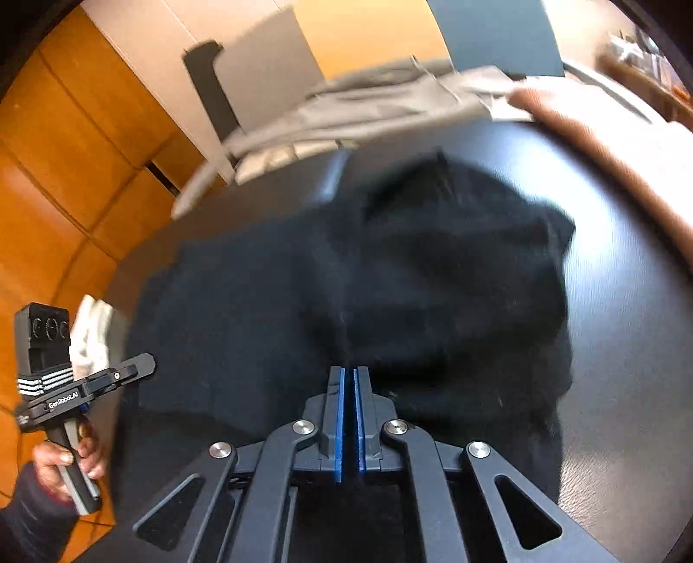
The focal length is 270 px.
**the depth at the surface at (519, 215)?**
10.9 centimeters

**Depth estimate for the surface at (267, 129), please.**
65.4 centimeters

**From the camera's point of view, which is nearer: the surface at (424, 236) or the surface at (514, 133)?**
the surface at (424, 236)

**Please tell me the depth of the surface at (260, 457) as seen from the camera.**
6.2 centimeters

